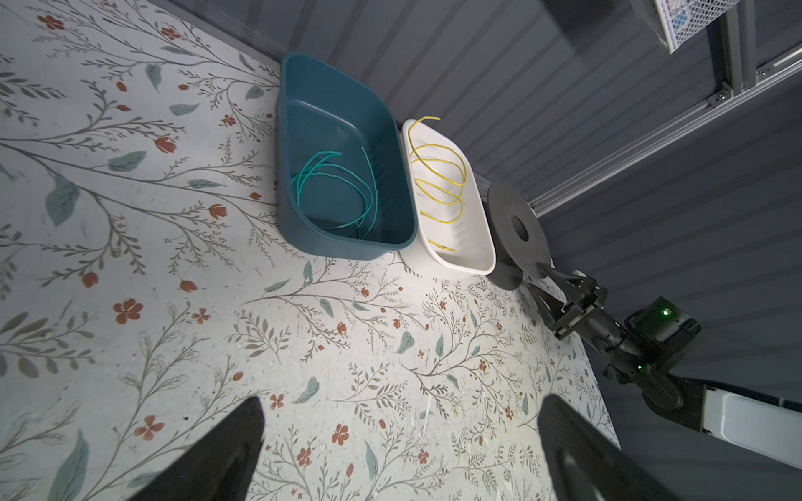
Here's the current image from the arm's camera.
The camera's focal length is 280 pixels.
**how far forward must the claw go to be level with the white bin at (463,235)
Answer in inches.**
roughly 15.6in

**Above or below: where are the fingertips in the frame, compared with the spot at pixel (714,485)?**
above

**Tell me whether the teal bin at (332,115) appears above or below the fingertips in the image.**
above

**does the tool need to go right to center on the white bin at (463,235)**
yes

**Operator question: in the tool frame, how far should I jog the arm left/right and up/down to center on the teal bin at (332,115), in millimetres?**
97mm to the left and 68mm up

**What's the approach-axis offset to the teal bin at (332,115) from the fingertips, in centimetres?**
roughly 39.9cm

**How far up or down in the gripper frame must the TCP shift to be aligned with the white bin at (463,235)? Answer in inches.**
4.5in down

